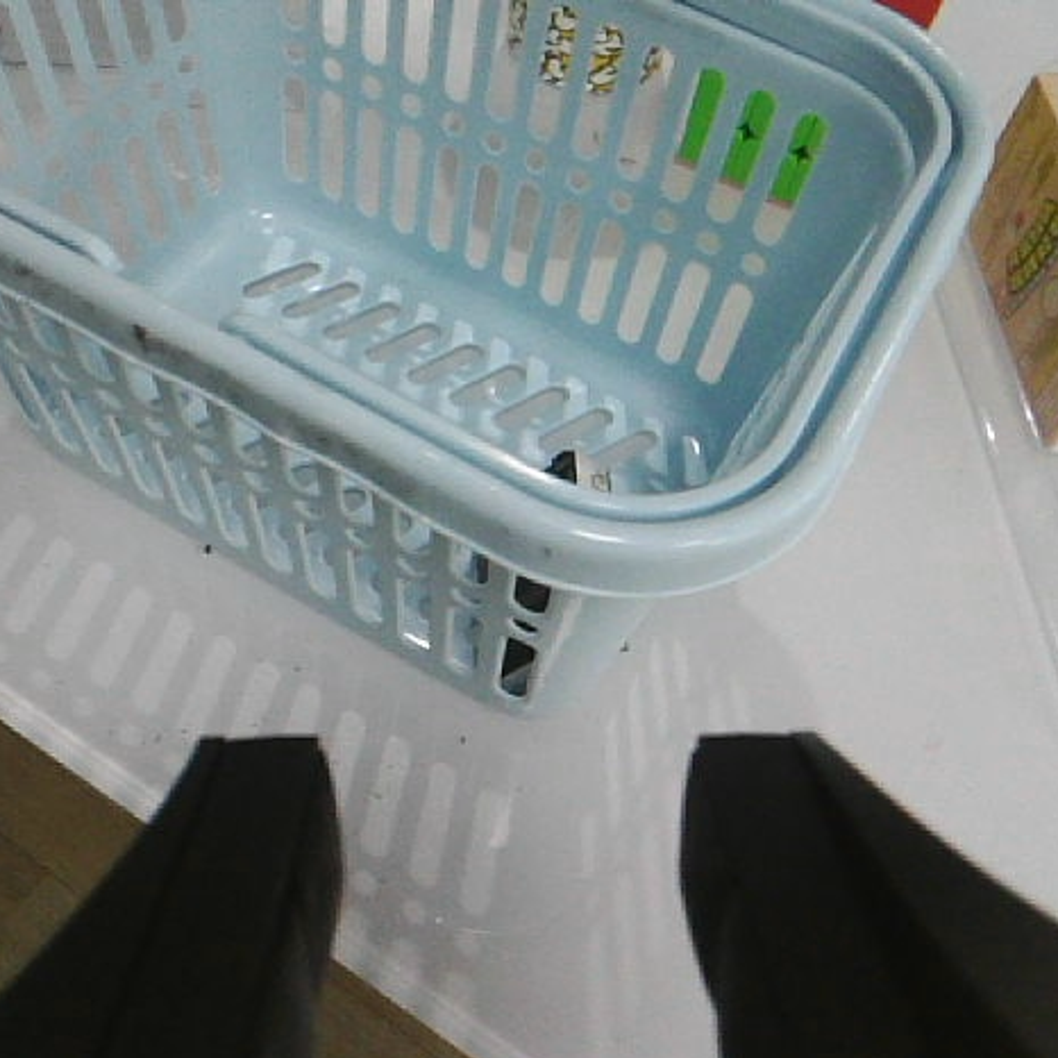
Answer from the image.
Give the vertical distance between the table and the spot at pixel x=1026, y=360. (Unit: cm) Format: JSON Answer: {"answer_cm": 1.6}
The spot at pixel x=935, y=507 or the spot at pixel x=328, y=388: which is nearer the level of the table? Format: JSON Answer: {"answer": "spot at pixel x=935, y=507"}
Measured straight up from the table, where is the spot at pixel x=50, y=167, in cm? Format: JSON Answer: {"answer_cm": 9.4}
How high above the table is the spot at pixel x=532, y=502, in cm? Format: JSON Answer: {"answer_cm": 18.5}
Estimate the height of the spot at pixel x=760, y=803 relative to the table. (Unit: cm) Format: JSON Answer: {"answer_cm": 29.1}
